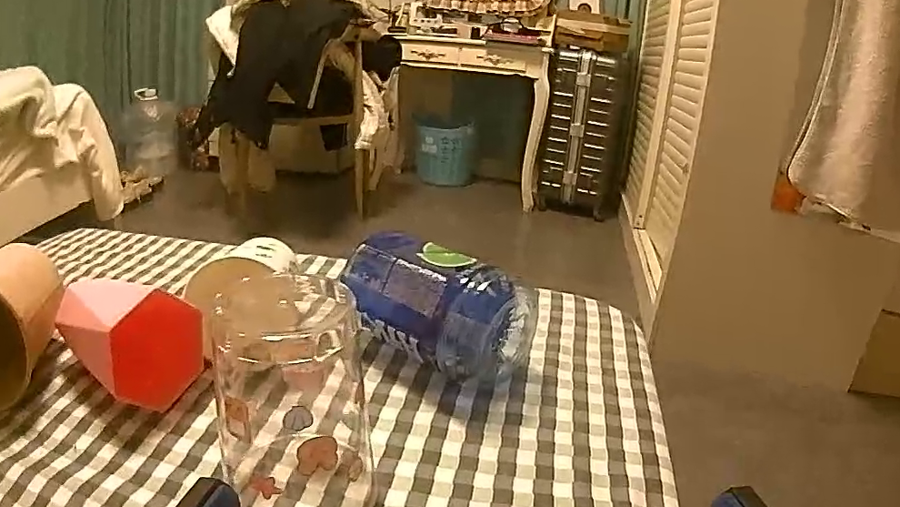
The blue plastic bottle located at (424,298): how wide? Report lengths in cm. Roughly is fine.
6 cm
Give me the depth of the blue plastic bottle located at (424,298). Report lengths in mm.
The blue plastic bottle located at (424,298) sits about 308 mm away.
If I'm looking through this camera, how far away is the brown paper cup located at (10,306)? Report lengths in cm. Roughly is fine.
23 cm, roughly.
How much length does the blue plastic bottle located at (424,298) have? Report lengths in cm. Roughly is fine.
close to 13 cm
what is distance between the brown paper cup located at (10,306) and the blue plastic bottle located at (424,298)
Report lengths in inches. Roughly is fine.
My estimate is 9 in.
